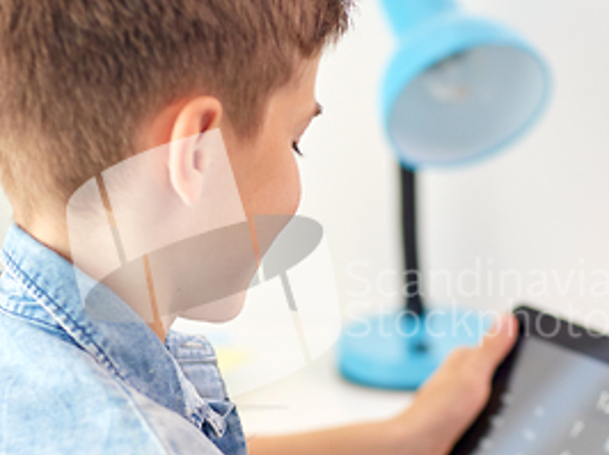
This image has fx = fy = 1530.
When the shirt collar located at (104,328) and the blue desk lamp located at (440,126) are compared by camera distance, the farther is the blue desk lamp.
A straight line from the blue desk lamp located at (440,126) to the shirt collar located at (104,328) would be 16.7 inches long.
